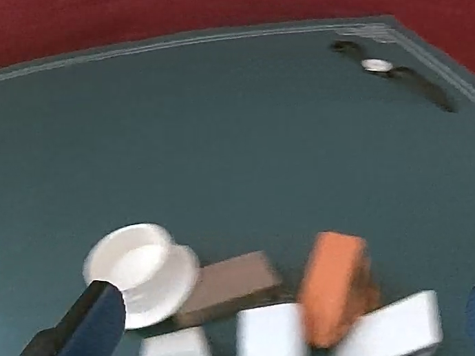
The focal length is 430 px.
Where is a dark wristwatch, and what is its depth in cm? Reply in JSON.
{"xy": [393, 74], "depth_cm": 46.0}
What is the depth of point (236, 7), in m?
0.551
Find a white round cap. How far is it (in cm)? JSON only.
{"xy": [142, 273], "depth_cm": 21.2}
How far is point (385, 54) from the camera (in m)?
0.510
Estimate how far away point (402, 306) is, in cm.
19.7
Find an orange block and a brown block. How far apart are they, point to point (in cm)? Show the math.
Orange block: at (331, 294), depth ≈ 20.8 cm
Brown block: at (231, 287), depth ≈ 22.2 cm
Gap across the image ≈ 5.3 cm
Depth gap = 22.2 − 20.8 = 1.4 cm
Straight-line distance = √(gap across the image² + depth gap²) = √(5.3² + 1.4²) = 5.5 cm
